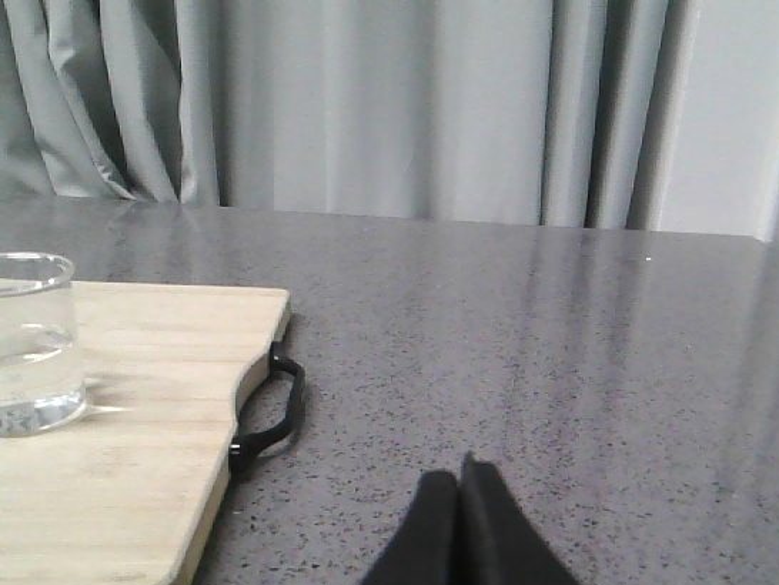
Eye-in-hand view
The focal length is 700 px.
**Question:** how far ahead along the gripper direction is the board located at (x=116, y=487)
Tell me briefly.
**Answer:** About 114 millimeters along the axis.

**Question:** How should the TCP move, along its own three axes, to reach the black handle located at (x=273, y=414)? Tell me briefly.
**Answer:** Shift 90 millimeters left, 90 millimeters down and 209 millimeters forward.

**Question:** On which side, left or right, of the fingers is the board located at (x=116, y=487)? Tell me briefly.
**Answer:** For the board located at (x=116, y=487), it's left.

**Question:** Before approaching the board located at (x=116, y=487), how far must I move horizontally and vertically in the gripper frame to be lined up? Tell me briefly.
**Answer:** Move 119 millimeters left and 68 millimeters down.

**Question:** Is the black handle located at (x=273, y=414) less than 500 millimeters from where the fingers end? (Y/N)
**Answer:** Y

